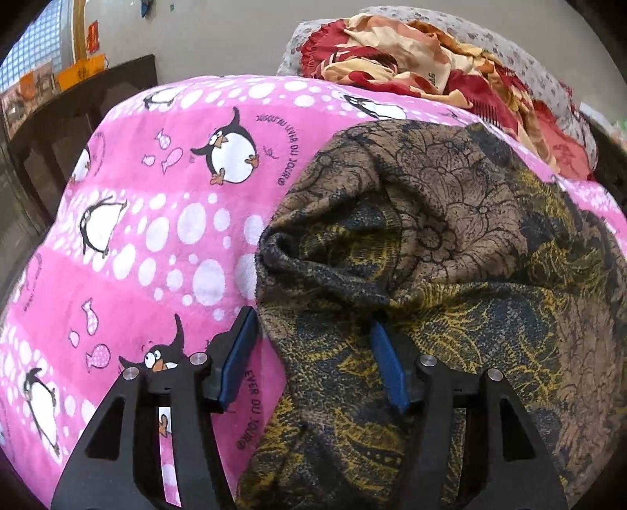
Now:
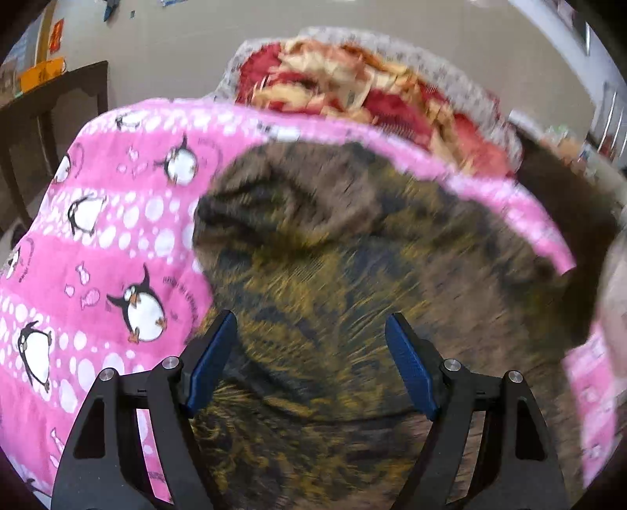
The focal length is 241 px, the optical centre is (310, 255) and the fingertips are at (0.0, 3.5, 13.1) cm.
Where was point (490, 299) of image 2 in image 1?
[606, 351]
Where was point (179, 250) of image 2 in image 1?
[232, 298]
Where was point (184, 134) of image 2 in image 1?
[235, 108]
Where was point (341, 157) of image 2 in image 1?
[471, 149]
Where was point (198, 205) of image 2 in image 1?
[266, 228]
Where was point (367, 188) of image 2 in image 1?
[511, 203]
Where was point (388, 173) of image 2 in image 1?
[525, 177]
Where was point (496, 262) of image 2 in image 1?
[612, 301]
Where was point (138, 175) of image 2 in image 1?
[169, 168]
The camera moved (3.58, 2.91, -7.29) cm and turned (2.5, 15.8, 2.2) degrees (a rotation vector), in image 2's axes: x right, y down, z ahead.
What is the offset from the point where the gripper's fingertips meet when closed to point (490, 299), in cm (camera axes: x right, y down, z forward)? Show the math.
In image 1: (606, 351)
Lens distortion: too large to triangulate
Depth by eye: about 19.1 cm
Right of the camera: about 18.3 cm
Down from the camera: about 4.5 cm
Offset = (right, down, depth) - fingertips = (18.3, 4.5, 19.1) - (0.0, 3.5, 13.1) = (18.3, 1.0, 6.0) cm
Between the fingers? no
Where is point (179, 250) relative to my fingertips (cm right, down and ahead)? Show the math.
In image 1: (232, 298)
Lens distortion: large, but it has little effect on this depth
Corrected for the turn = (232, 298) rotated by (-2.5, -15.8, -2.2) degrees = (150, 321)
Parallax in y = 321 - 250 = 71 px
Pixels from centre = 321 - 255 = 66 px
Depth = (focal length * move down - pixels from centre * move ahead) / parallax = (241 * 2.91 - 66 * (-7.29)) / 71 = (701.31 - (-481.14)) / 71 = 1182.45 / 71 = 16.7 cm
Right of the camera: about -10.2 cm
Down from the camera: about -0.3 cm
Offset = (right, down, depth) - fingertips = (-10.2, -0.3, 16.7) - (0.0, 3.5, 13.1) = (-10.2, -3.8, 3.6) cm
Between the fingers? no
